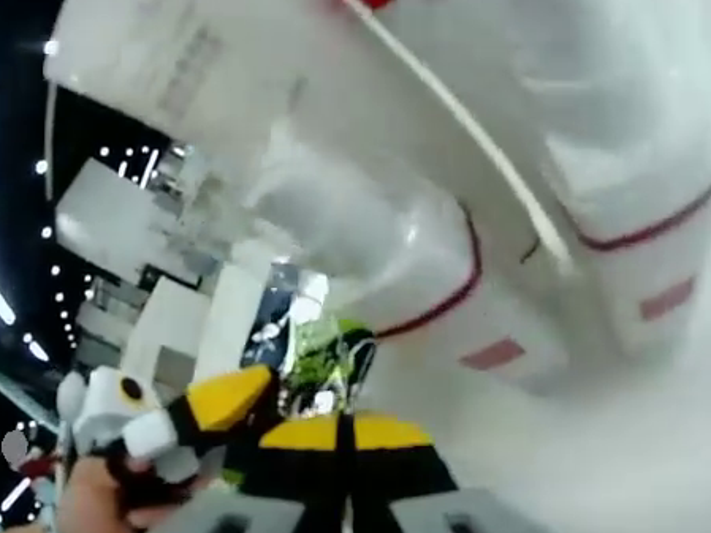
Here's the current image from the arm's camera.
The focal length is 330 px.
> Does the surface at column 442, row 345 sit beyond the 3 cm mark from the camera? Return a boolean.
True
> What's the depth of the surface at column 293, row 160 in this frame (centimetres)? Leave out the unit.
4.7
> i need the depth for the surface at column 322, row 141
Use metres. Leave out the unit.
0.048
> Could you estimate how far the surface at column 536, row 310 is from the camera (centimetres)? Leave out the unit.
6.7
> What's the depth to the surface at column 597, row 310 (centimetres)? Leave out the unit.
9.7
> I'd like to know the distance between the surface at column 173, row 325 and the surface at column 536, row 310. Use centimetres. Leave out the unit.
196.8
